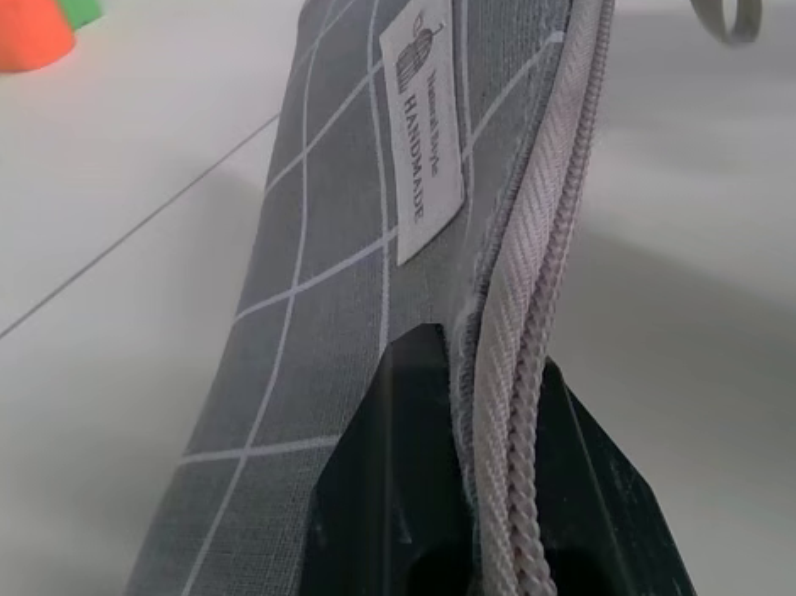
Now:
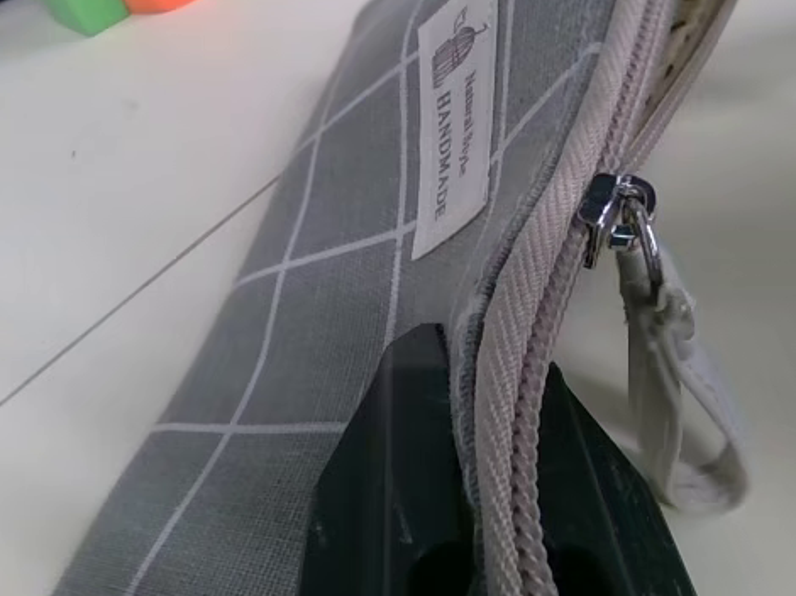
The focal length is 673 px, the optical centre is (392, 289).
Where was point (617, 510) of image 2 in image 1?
on the gripper
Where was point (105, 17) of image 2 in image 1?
out of view
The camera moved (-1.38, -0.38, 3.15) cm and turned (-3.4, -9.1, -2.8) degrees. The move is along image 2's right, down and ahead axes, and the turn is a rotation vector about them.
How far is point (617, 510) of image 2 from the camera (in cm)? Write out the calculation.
Match in image 1: it moves with the camera, so can't triangulate
Depth by eye ≈ 6.1 cm
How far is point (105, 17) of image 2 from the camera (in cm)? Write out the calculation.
Match in image 1: out of view, so can't triangulate
Depth by eye ≈ 35.1 cm
